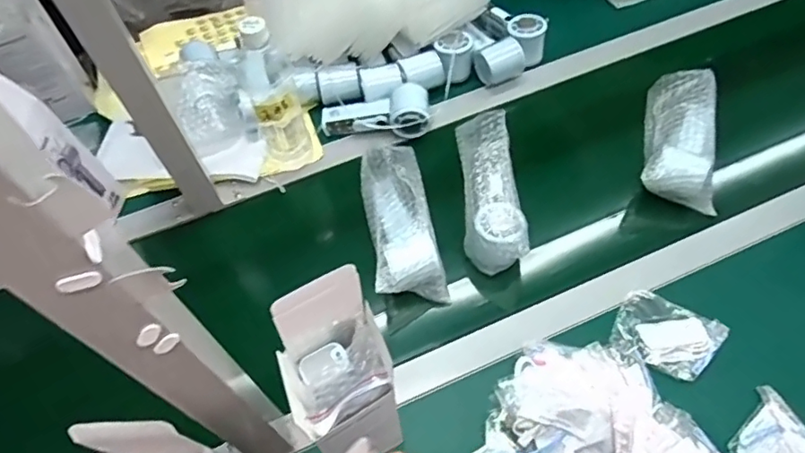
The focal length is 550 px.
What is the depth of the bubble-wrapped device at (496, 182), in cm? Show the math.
Edge pixels: (485, 112), (498, 273)
True span ≈ 20.0 cm
Apparent span = √((498 − 485)² + (273 − 112)²) = 162 px
Depth = focal length × true span / apparent span = 550 × 20.0 / 162 = 67.9 cm
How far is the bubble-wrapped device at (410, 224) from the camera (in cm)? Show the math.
Edge pixels: (389, 145), (419, 296)
True span ≈ 18.8 cm
Apparent span = √((419 − 389)² + (296 − 145)²) = 154 px
Depth = focal length × true span / apparent span = 550 × 18.8 / 154 = 67.1 cm
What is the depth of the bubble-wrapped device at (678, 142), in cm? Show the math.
Edge pixels: (708, 68), (708, 216)
True span ≈ 19.4 cm
Apparent span = 216 − 68 = 148 px
Depth = focal length × true span / apparent span = 550 × 19.4 / 148 = 72.1 cm
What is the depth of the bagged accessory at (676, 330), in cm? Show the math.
Edge pixels: (616, 314), (714, 356)
True span ≈ 11.7 cm
Apparent span = √((714 − 616)² + (356 − 314)²) = 107 px
Depth = focal length × true span / apparent span = 550 × 11.7 / 107 = 60.1 cm
